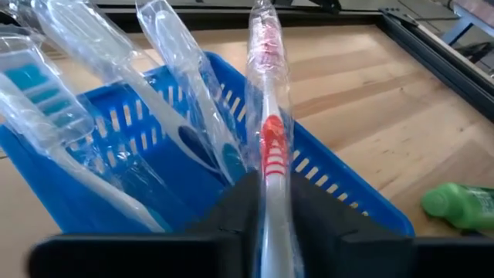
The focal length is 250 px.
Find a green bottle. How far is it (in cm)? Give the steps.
Pixel: (458, 203)
Edges: (455, 226), (462, 185)
Apparent span = sqrt((462 - 455)**2 + (226 - 185)**2) = 42 px
True span ~ 3.6 cm
Depth = focal length * true span / apparent span = 250 * 3.6 / 42 = 21.4 cm
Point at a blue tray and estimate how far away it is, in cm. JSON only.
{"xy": [82, 215], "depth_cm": 9.1}
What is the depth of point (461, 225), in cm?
20.8
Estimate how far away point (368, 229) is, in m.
0.058
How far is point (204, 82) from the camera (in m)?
0.135
